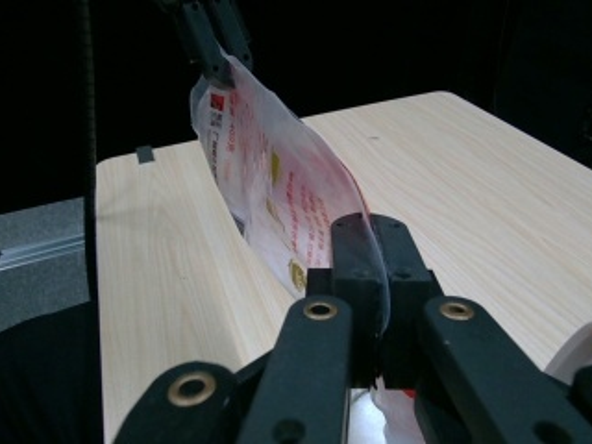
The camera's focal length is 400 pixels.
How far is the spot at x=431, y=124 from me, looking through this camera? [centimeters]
61.1
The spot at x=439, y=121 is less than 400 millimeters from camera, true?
no
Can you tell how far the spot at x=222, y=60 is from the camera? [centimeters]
18.3
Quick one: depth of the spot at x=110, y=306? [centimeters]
37.2
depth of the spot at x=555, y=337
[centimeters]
31.3
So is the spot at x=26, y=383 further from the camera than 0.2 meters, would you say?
yes
